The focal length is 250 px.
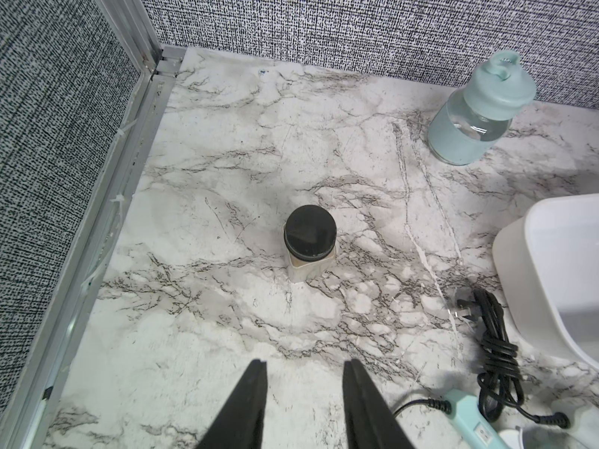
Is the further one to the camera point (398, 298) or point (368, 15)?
point (368, 15)

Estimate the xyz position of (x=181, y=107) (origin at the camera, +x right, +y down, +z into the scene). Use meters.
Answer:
(-0.167, -0.154, 0.360)

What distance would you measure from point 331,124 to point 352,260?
18.7 centimetres

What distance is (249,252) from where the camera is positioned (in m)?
0.296

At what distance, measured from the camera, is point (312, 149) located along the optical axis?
348 mm

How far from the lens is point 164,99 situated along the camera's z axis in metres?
0.370

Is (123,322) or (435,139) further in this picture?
(435,139)

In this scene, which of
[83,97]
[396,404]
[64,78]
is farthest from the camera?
[83,97]

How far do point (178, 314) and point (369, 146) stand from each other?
31.2cm

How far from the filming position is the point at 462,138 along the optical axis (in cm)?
30.6

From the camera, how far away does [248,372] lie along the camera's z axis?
86 millimetres

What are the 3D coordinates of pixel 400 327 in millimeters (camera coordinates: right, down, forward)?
(113, 109, 279)

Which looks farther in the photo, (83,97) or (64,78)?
(83,97)

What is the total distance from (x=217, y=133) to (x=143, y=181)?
111 millimetres

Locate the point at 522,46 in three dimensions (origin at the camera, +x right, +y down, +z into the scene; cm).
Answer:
(32.7, -24.5, 37.1)

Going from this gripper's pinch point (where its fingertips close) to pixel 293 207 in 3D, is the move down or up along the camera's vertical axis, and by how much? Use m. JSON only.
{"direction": "up", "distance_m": 0.072}

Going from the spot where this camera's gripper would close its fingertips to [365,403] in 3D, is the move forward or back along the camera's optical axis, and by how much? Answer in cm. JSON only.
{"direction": "back", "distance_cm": 2.8}

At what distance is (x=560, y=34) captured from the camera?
1.163ft

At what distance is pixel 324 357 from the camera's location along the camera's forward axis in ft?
0.867

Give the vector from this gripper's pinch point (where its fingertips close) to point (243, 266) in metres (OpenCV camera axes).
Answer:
(-0.065, -0.006, 0.196)

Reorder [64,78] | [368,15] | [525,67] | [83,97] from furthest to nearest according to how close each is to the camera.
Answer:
[525,67], [368,15], [83,97], [64,78]

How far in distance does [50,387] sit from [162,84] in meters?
0.385

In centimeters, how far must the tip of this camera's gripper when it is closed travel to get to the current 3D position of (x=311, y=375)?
19.0

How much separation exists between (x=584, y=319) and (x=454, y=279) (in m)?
0.159

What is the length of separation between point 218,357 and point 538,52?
23.01 inches

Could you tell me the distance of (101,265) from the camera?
291mm

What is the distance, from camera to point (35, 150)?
280 mm
